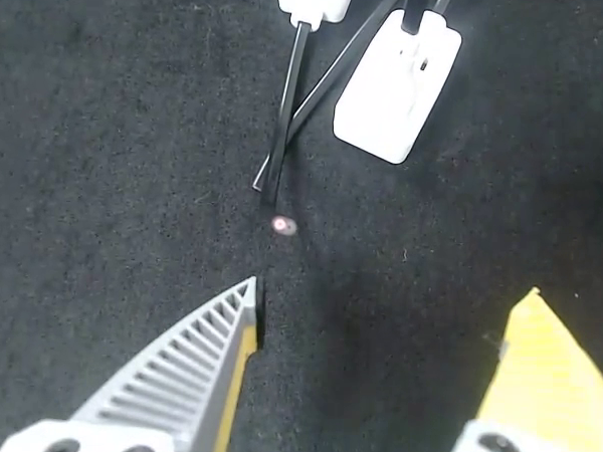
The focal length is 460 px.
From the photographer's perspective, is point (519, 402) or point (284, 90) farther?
point (284, 90)

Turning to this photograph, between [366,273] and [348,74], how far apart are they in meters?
0.078

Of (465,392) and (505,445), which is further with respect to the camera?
(465,392)

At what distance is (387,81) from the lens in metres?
0.146

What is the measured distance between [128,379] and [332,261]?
3.58 inches

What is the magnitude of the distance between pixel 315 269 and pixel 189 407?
8.7 cm

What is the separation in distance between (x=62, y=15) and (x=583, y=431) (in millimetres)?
226

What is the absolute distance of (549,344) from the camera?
0.377ft

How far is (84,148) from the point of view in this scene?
0.179 meters

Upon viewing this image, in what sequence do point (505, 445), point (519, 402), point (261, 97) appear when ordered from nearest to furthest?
point (505, 445), point (519, 402), point (261, 97)

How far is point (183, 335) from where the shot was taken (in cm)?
10.4

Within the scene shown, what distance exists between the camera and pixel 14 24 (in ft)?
0.629

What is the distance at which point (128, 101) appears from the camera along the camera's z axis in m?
0.182

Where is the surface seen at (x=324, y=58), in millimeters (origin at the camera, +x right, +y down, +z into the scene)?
(9, -66, 182)

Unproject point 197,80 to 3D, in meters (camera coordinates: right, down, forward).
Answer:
(-0.042, -0.058, 0.182)

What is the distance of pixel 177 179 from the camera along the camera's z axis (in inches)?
6.87

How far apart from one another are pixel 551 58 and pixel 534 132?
0.103 feet

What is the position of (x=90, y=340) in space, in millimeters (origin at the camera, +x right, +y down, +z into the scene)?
(-76, 41, 164)

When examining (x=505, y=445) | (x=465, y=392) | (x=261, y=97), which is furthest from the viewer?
(x=261, y=97)

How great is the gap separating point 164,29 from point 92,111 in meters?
0.045

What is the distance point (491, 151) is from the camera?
0.172 meters

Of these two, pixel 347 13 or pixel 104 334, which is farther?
pixel 347 13

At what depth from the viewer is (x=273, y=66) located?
0.597ft
